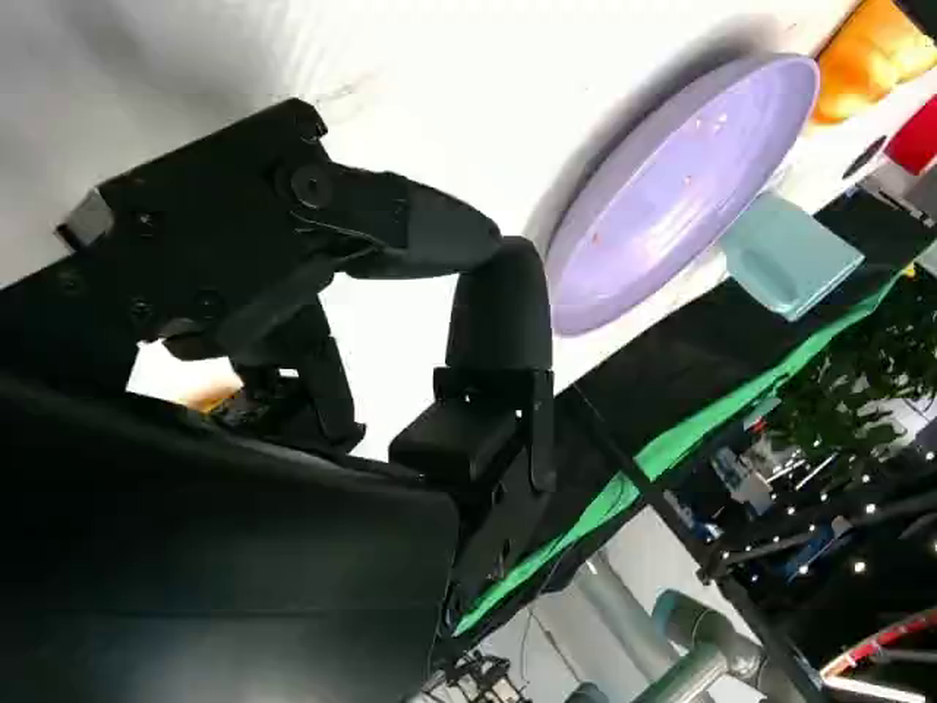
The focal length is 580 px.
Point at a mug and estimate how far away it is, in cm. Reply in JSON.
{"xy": [791, 257], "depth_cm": 47.6}
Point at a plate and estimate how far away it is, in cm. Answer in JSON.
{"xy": [688, 192], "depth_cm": 36.5}
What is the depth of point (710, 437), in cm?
125.6
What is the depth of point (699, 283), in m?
0.620
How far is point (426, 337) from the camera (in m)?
0.314
